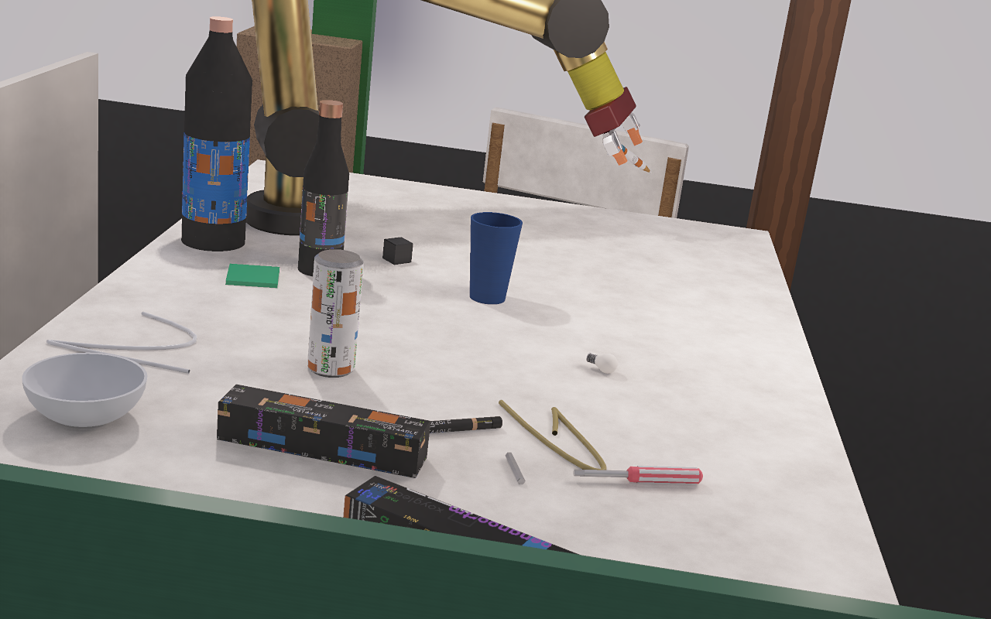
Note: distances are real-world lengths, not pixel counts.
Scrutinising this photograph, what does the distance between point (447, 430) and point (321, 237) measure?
0.470 m

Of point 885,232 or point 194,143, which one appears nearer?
point 194,143

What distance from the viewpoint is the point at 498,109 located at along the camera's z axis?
2.577 meters

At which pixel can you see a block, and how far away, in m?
(397,251), 1.735 m

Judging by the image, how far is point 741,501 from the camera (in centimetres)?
120.1

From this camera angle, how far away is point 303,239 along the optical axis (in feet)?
5.416

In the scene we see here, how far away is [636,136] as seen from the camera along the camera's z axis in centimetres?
203.2

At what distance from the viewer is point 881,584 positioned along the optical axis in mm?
1088

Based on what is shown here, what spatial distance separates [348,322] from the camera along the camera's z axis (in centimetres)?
134.1

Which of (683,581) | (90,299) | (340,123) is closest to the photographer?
(683,581)

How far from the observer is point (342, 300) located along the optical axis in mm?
1327

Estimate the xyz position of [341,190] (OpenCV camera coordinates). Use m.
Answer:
(-0.203, -0.156, 1.627)

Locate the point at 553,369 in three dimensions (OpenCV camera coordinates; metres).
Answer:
(0.069, 0.071, 1.456)

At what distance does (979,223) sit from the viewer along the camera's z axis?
566.8 centimetres

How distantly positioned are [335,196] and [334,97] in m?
2.503

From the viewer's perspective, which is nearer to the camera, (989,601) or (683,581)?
(683,581)

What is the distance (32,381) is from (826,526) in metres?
0.777

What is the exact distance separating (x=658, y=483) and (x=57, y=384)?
0.604 metres
